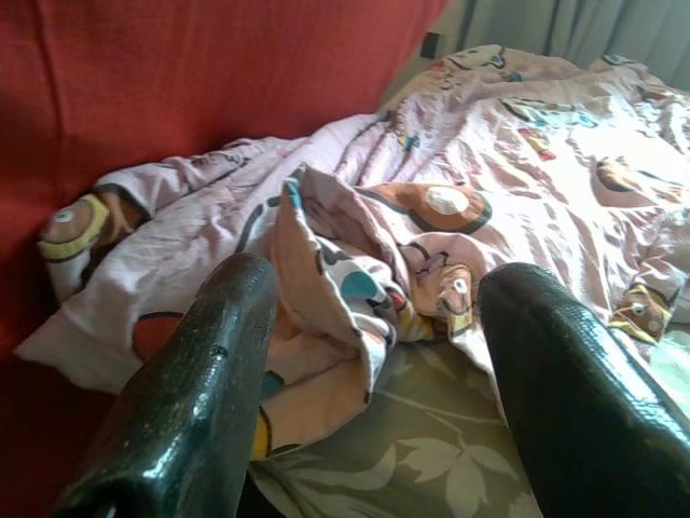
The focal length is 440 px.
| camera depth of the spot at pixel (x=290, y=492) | 41.0 centimeters. |
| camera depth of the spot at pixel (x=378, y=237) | 37.7 centimeters. |
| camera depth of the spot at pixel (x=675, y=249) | 44.9 centimeters. |
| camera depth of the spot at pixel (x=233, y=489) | 7.0 centimeters. |
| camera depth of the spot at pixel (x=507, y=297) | 8.9 centimeters. |
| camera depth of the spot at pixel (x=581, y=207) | 49.4 centimeters. |
